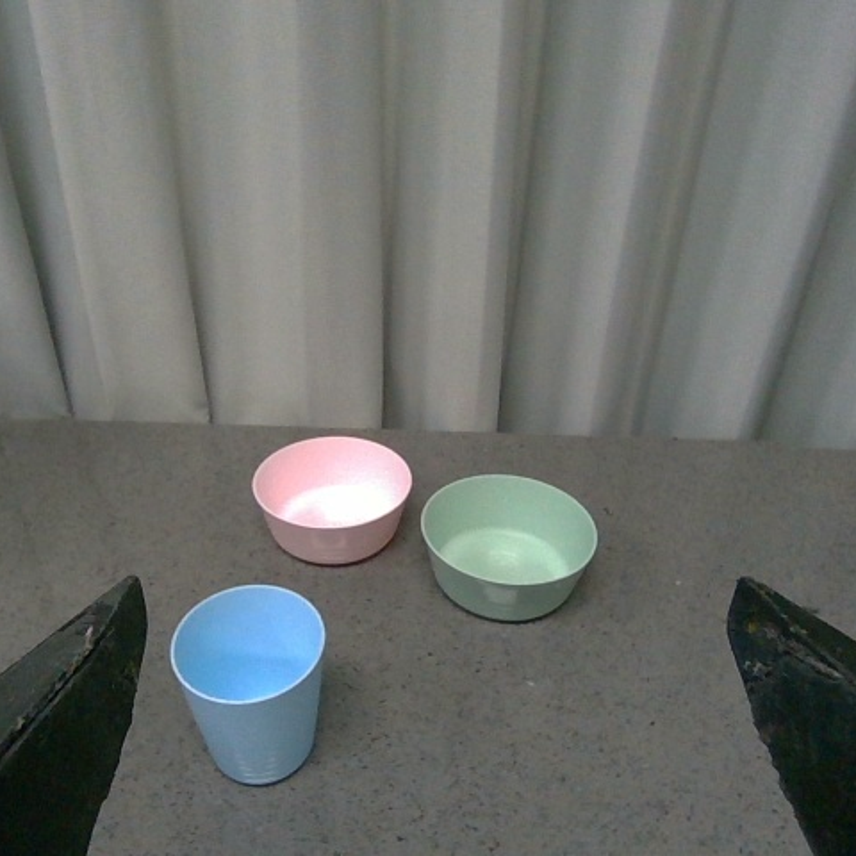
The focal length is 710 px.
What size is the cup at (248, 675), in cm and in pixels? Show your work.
Real size ~ 10.1 cm
Opposite edges: (248, 585), (248, 783)
Size in the image = 783 - 585 = 198 px
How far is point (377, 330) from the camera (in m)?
0.667
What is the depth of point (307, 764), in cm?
38.6
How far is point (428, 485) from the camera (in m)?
0.616
